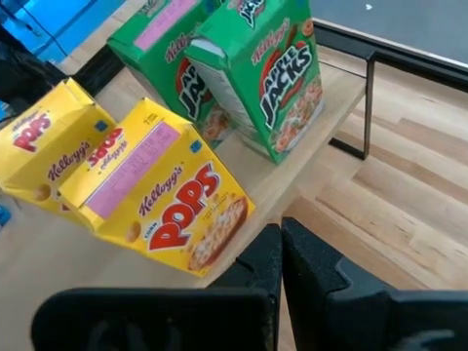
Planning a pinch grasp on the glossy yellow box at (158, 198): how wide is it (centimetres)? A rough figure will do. 7 centimetres.
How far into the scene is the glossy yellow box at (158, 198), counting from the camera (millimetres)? 172 millimetres.
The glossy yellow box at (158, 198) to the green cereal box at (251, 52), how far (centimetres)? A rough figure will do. 10 centimetres.
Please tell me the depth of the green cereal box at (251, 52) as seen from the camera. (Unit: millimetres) 183 millimetres.
